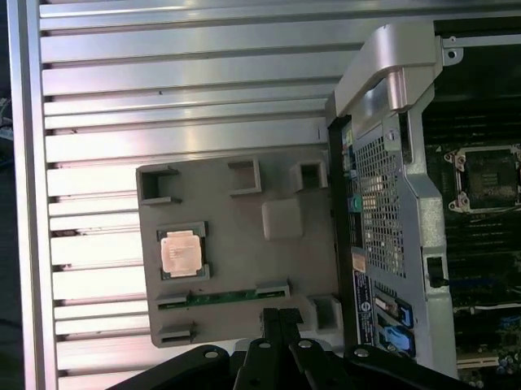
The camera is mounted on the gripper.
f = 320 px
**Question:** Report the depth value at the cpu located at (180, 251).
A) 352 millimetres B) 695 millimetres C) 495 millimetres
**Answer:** A) 352 millimetres

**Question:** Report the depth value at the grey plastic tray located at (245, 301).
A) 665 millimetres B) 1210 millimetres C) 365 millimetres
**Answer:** C) 365 millimetres

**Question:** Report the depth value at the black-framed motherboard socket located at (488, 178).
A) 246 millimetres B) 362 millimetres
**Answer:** B) 362 millimetres

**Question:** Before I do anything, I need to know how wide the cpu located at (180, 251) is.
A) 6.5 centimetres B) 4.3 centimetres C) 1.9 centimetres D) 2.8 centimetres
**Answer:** B) 4.3 centimetres

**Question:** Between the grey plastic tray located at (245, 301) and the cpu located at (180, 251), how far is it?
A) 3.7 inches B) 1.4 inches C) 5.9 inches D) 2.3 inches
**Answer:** A) 3.7 inches

